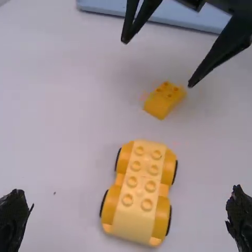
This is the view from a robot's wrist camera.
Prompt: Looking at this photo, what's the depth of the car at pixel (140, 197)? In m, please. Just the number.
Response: 0.169

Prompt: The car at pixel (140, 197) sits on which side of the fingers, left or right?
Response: right

